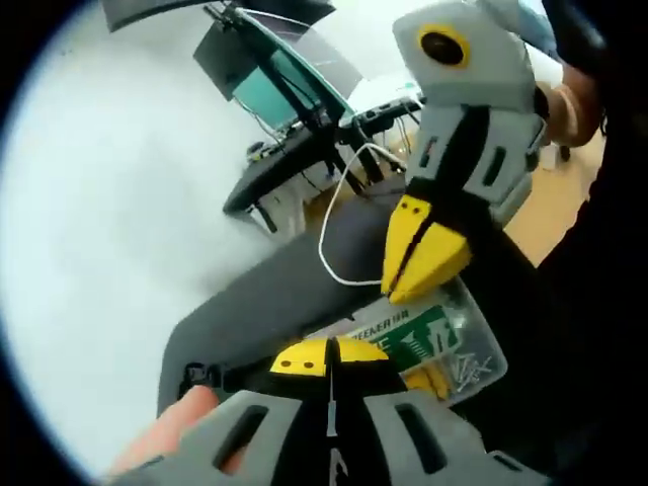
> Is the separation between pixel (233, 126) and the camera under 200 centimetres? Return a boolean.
True
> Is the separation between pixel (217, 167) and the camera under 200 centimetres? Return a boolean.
True
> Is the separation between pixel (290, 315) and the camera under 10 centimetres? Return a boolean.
False
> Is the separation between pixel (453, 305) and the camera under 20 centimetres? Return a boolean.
True
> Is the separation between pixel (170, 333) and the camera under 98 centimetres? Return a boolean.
True
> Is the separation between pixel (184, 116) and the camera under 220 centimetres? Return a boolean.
True
